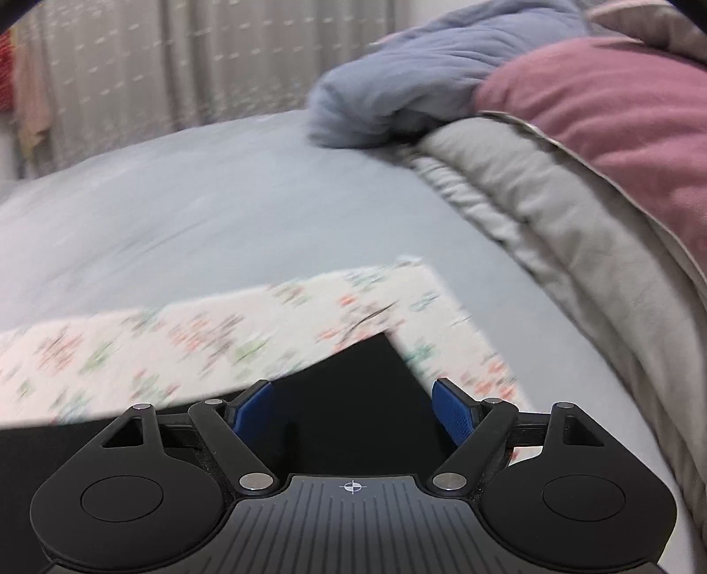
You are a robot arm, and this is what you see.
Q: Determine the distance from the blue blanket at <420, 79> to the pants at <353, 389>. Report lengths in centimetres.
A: About 38.7 centimetres.
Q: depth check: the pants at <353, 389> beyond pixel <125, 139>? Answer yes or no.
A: No.
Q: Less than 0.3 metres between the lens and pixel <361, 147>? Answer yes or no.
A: No.
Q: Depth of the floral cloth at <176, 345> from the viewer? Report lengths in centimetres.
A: About 20.7 centimetres.
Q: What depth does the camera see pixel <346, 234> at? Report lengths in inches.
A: About 12.2 inches.
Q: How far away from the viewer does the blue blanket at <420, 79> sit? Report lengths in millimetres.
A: About 349 millimetres.
